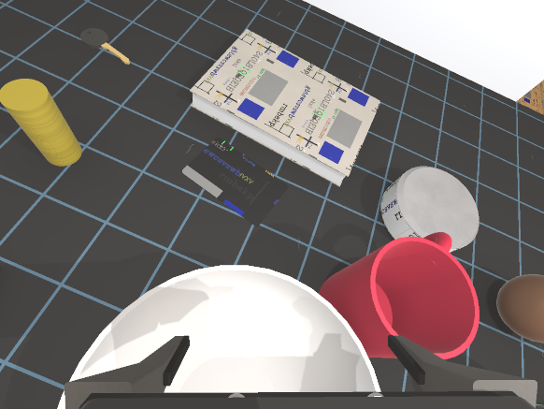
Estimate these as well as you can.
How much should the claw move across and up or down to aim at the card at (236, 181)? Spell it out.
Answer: left four centimetres, then up seven centimetres
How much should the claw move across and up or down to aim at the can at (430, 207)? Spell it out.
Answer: right fourteen centimetres, then up five centimetres
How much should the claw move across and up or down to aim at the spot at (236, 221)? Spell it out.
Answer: left four centimetres, then up four centimetres
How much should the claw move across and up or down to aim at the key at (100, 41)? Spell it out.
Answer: left eighteen centimetres, then up twenty-one centimetres
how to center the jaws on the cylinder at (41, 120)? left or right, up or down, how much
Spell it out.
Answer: left sixteen centimetres, then up eleven centimetres
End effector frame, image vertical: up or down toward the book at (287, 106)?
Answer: up
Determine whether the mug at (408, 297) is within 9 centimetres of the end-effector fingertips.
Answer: no
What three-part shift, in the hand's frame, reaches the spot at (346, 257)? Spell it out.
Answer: right six centimetres, then up zero centimetres, then forward fourteen centimetres
